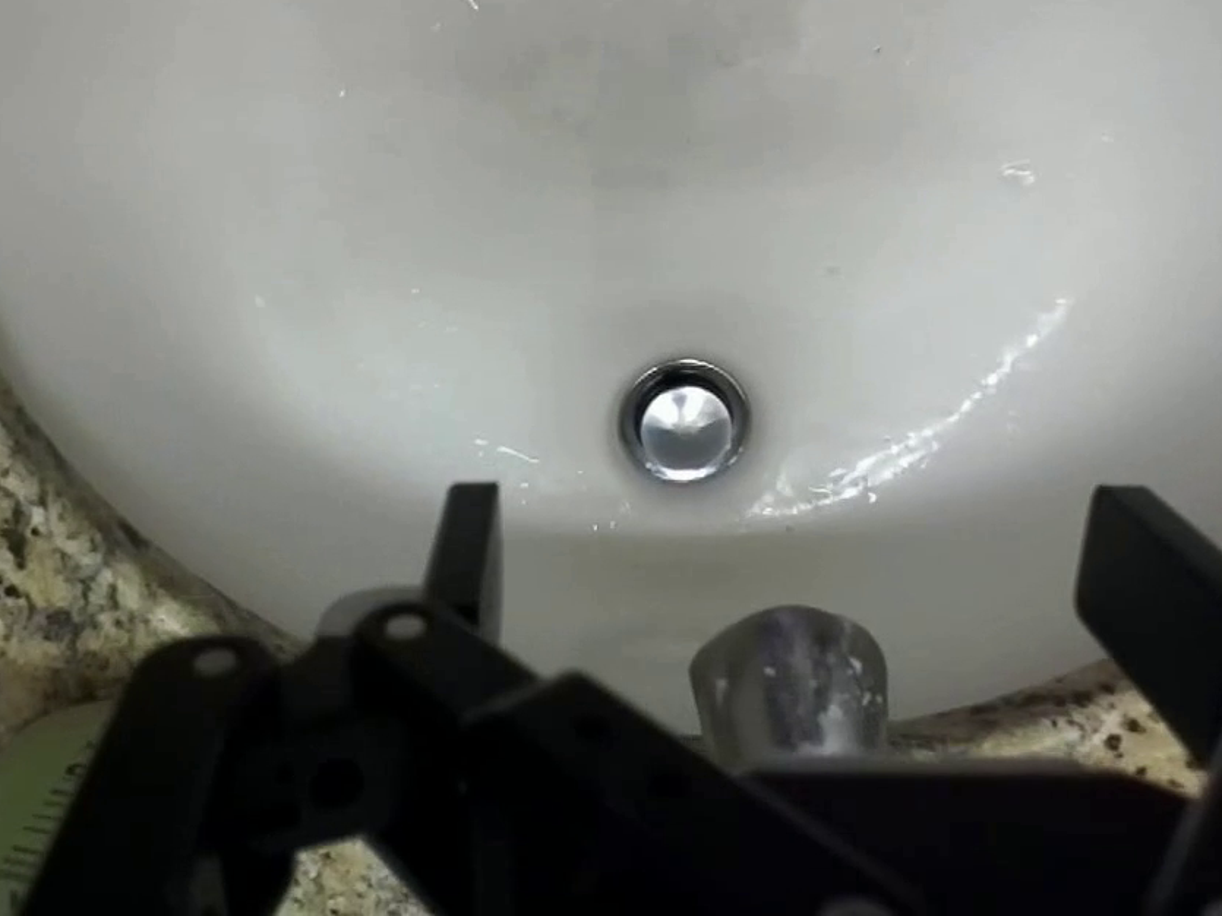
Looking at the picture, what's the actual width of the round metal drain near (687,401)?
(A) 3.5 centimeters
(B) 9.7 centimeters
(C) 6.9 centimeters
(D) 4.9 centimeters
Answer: A
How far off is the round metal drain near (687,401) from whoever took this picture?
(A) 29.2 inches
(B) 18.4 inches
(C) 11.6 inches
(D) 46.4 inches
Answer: C
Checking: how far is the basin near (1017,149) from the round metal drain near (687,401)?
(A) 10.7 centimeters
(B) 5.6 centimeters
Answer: A
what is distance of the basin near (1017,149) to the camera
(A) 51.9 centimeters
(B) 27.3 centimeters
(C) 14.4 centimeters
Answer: B
